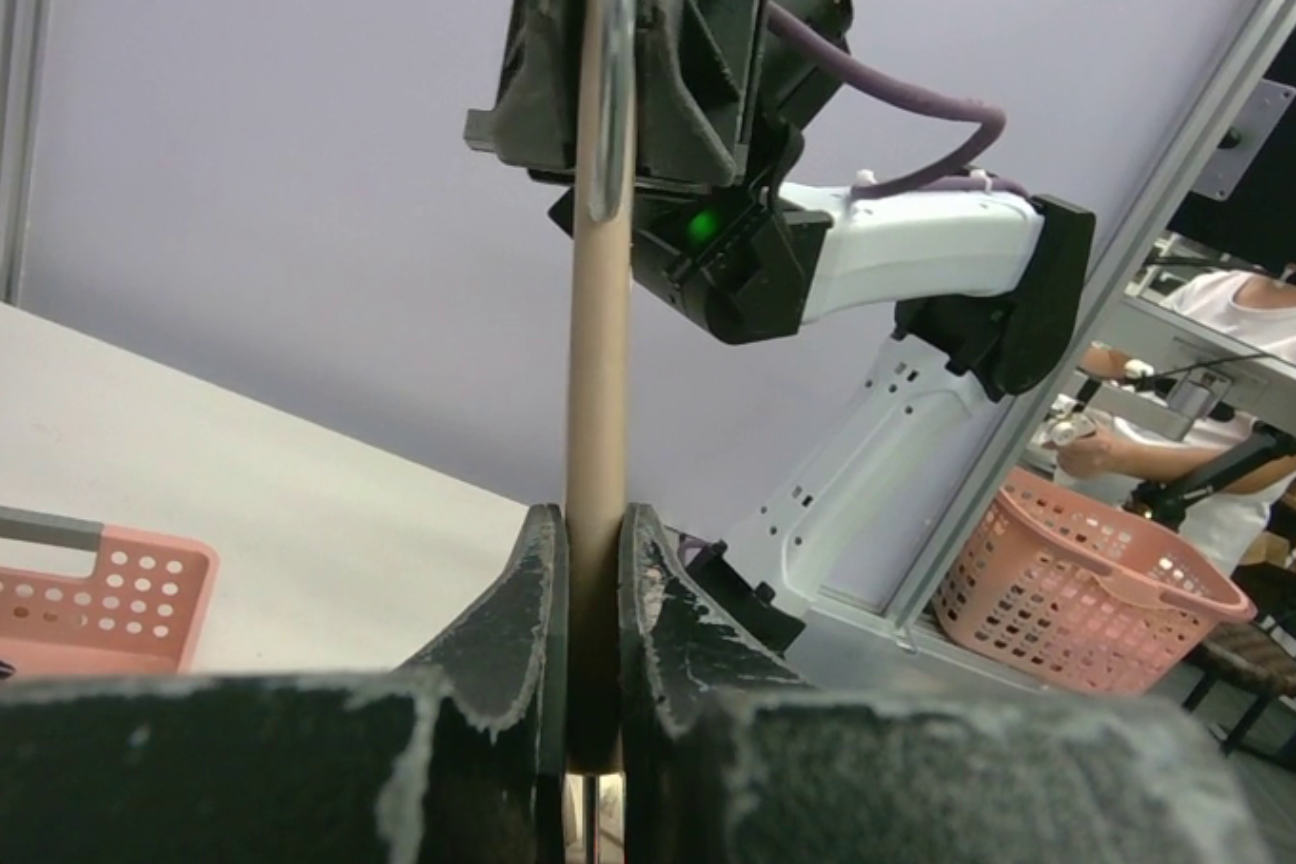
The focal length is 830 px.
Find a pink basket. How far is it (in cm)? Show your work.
Position in the image: (1081, 594)
Endpoints: (966, 547), (1197, 641)
Apparent size = √((1197 − 966)² + (641 − 547)²) = 249 px
Actual size ≈ 25.3 cm
Depth = focal length × actual size / apparent size = 830 × 25.3 / 249 = 84.3 cm
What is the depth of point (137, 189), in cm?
82.3
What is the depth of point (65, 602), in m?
0.47
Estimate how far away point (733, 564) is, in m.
0.56
